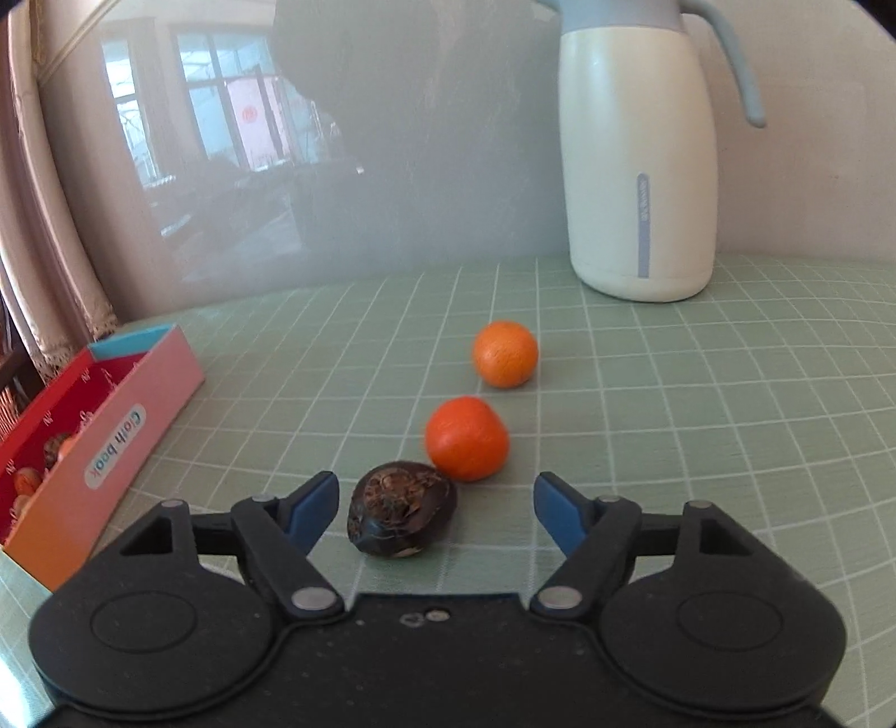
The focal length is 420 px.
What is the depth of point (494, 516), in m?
0.180
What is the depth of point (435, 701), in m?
0.038
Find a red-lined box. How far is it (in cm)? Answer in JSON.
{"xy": [107, 443], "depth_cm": 21.9}
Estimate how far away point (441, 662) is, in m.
0.045
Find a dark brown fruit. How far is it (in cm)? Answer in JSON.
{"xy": [401, 517], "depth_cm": 15.9}
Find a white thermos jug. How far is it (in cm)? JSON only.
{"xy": [639, 152], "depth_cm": 22.9}
